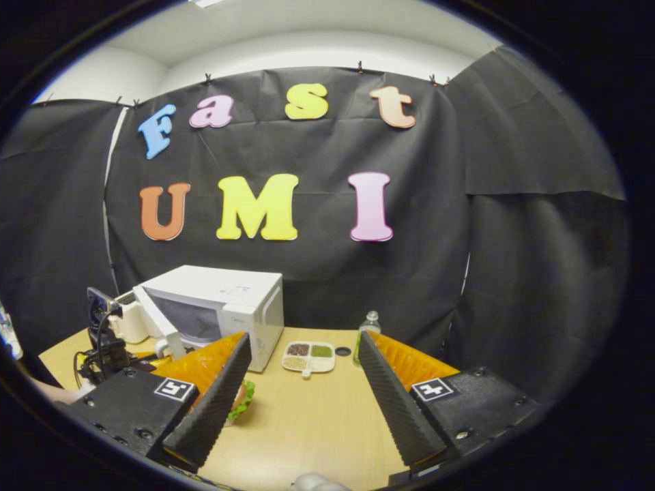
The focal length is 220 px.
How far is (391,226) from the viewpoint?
33.59 inches

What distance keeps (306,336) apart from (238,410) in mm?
490

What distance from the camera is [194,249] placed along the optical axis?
0.85 meters

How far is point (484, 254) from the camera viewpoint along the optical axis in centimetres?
72.6

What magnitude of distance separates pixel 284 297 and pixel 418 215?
2.273 feet

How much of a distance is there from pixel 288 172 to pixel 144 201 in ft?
2.48

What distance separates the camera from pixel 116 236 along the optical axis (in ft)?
2.64

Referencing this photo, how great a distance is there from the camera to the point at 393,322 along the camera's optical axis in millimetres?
912

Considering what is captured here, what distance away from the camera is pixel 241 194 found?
852 mm

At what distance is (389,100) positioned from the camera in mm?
760

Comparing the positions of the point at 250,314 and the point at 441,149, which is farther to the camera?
the point at 441,149

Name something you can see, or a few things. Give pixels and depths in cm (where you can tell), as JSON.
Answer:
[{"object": "open microwave", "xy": [221, 307], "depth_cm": 47.8}, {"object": "bread", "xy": [239, 400]}, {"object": "table", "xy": [303, 423]}]

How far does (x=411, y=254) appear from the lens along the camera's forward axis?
0.86 m

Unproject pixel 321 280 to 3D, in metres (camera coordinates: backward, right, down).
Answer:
(-0.892, -0.025, 0.165)

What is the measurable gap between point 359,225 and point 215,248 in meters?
0.62

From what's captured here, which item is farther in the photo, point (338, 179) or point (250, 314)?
point (338, 179)

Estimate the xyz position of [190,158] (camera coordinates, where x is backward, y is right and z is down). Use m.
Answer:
(-0.780, -0.613, -0.466)

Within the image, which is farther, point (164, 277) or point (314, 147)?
point (314, 147)
